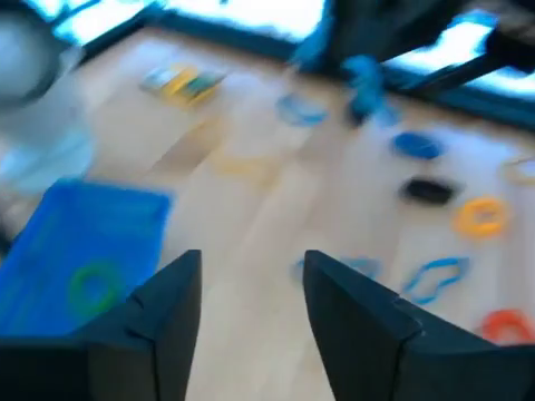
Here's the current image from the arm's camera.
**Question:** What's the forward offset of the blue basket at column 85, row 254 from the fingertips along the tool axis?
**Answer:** about 21.1 centimeters

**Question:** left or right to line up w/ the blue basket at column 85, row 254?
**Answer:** left

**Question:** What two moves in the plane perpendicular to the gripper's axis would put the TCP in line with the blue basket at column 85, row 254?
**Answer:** 13.8 centimeters to the left and 10.8 centimeters down

